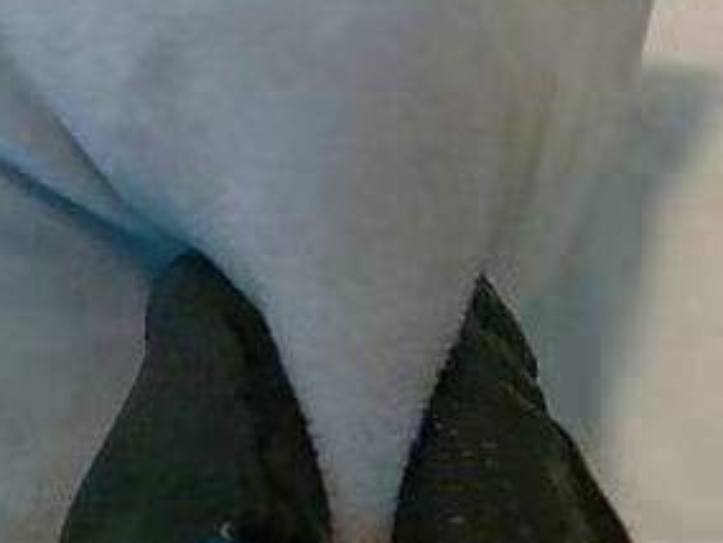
| the pillow at <6, 115> distance from lens (cm) | 10.0 |
| the surface at <640, 483> depth value (cm) | 29.5 |
| distance camera to the surface at <291, 383> (cm) | 7.0 |
| the surface at <44, 312> or the surface at <622, 363> farther away | surface at <622, 363> |
